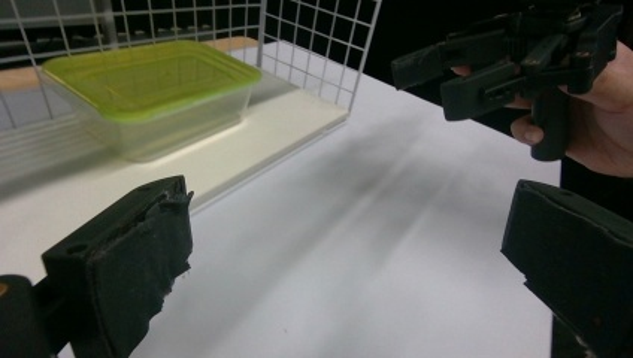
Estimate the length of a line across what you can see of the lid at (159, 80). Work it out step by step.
True size: about 14.7 cm
Edges: (74, 92), (255, 67)
Size in the image = sqrt((255 - 74)^2 + (92 - 67)^2) = 183 px
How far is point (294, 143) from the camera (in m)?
0.326
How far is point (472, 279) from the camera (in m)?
0.250
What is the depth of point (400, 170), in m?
0.349
